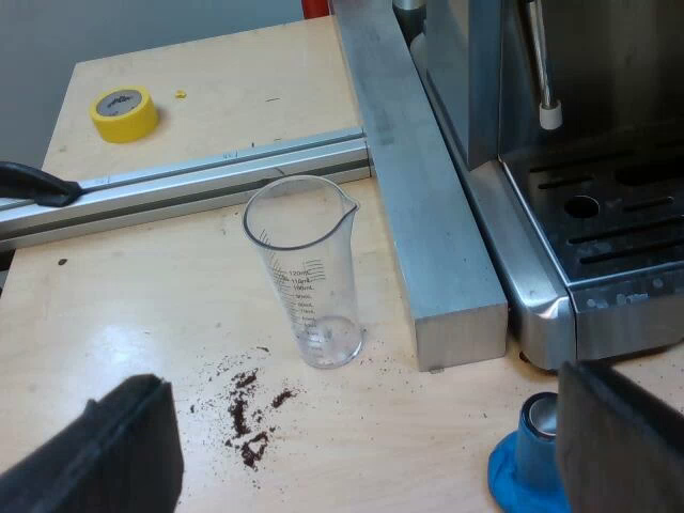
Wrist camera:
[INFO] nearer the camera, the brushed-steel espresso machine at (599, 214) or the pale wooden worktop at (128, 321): brushed-steel espresso machine
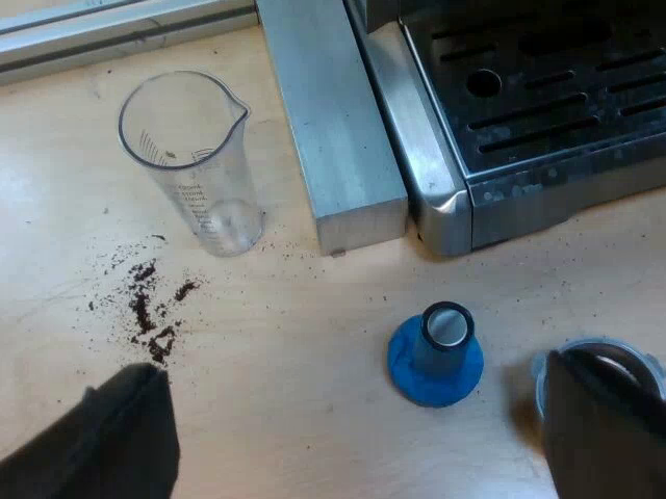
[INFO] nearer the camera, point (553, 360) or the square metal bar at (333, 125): point (553, 360)
